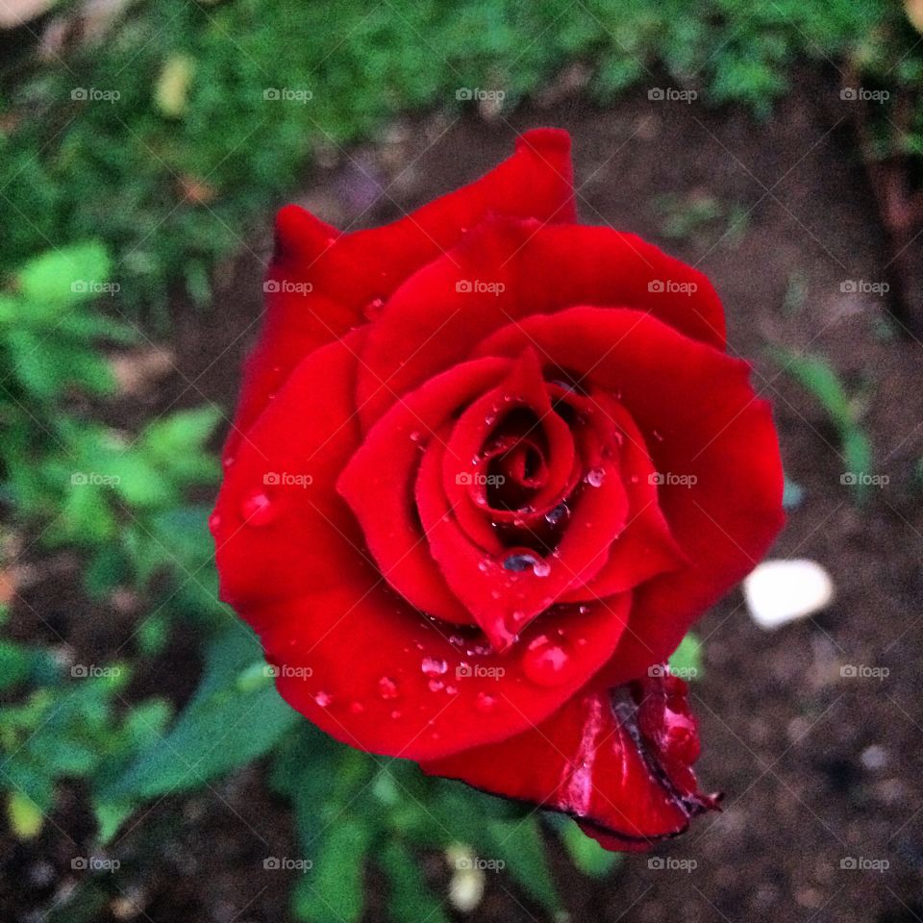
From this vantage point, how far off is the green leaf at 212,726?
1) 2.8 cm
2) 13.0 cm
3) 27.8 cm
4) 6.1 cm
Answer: 3
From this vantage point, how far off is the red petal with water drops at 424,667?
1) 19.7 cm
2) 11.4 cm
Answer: 1
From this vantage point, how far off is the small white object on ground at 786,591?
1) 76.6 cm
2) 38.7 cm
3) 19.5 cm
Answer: 2
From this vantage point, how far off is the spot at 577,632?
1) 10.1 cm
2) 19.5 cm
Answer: 2
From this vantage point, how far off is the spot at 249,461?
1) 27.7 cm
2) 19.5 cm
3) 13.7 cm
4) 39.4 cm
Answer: 2
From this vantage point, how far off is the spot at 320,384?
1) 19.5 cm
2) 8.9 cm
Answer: 1
